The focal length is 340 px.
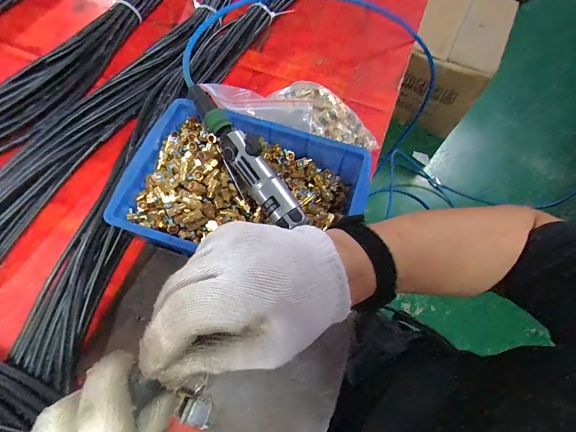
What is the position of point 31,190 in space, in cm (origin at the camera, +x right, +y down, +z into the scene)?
(-38.5, -3.9, 50.5)

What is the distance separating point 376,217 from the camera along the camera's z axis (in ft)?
5.405

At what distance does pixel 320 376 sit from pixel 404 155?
1315 mm

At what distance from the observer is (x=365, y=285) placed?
25.0 centimetres

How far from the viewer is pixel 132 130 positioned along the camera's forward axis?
0.534m

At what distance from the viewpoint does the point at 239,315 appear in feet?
0.569

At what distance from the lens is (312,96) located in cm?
51.3

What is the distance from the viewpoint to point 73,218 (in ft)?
1.626

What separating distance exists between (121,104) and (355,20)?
1.508 feet

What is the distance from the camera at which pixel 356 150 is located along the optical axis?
44.9 centimetres

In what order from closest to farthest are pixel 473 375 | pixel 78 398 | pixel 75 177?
pixel 78 398 → pixel 473 375 → pixel 75 177

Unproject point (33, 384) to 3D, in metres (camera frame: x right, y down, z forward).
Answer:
(-0.280, 0.185, 0.370)

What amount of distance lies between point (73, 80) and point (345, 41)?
1.642ft

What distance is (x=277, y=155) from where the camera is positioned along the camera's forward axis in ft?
1.577

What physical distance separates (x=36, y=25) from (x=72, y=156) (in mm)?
334

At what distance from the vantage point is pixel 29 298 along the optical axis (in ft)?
1.483

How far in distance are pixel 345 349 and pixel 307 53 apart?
1.758 ft

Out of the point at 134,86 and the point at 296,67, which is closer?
the point at 134,86

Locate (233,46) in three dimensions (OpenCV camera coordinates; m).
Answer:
(-0.096, -0.295, 0.589)

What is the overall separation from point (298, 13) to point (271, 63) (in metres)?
0.122

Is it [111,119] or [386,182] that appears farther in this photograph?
[386,182]

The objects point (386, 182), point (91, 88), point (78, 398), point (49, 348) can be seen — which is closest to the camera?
point (78, 398)

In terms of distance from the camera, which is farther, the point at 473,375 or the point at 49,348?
the point at 49,348
